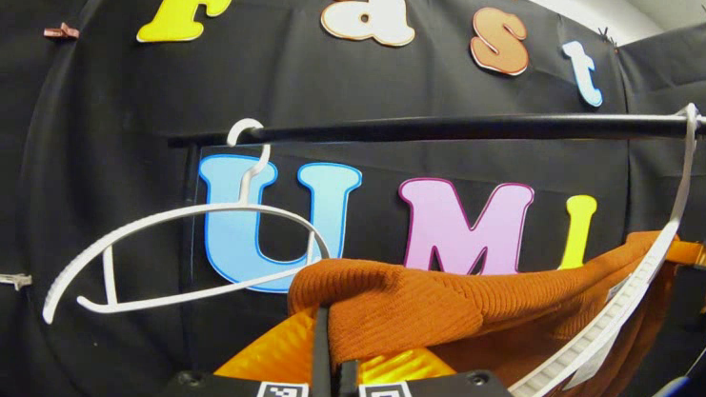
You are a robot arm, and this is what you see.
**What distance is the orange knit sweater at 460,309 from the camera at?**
0.120 meters

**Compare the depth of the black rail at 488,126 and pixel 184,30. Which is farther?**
pixel 184,30

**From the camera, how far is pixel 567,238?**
0.704 meters

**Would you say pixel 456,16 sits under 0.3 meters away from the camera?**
no

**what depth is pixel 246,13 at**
0.569 meters

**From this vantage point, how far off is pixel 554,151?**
0.705 meters

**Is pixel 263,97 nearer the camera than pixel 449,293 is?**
no

